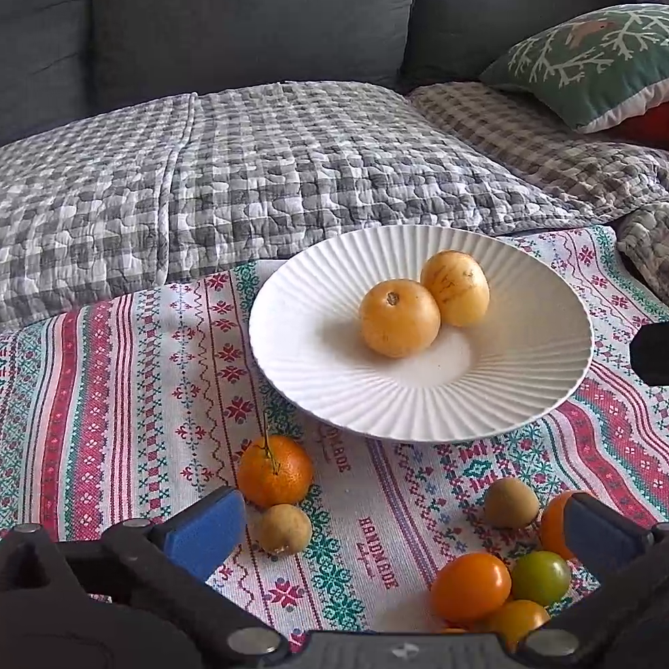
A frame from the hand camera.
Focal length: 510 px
How long would a straight line from the tan round fruit located at (398,313) to the orange tomato located at (470,585) be?
a) 13 inches b) 7 inches c) 2 inches d) 4 inches
b) 7 inches
How long would a straight line from the small orange fruit located at (277,475) to the patterned cloth located at (77,423) be?
a) 6 inches b) 12 inches
a) 6 inches
Which has more distance from the camera: the orange tomato located at (470,585) or the small orange fruit located at (277,475)?
a) the orange tomato b) the small orange fruit
b) the small orange fruit
narrower than 3.7 inches, the small orange fruit located at (277,475)?
a) Yes b) No
a) Yes
How wide is the tan round fruit located at (398,313), for grasping purposes?
a) 3 inches b) 2 inches
b) 2 inches
